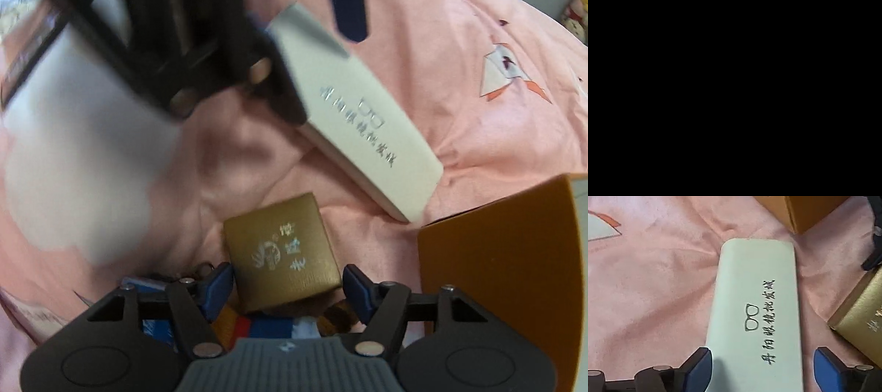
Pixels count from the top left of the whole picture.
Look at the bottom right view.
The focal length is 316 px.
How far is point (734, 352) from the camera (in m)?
0.181
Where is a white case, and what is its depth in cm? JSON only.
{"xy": [758, 335], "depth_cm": 18.9}
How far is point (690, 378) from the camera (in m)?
0.103
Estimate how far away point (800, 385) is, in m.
0.172
